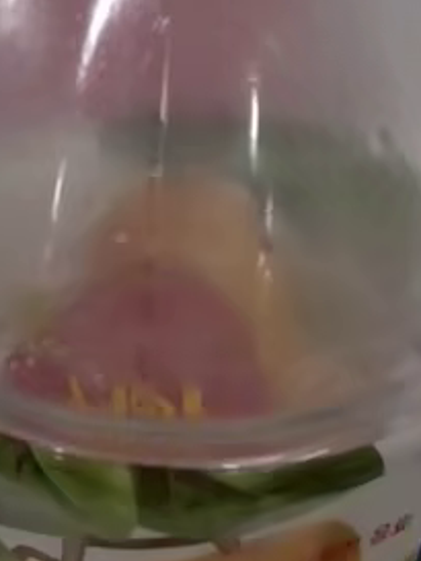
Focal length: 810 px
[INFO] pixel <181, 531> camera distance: 0.069 m
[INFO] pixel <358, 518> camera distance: 0.080 m
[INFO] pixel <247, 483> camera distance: 0.068 m
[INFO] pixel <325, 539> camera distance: 0.079 m
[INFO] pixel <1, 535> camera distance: 0.076 m
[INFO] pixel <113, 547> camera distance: 0.071 m
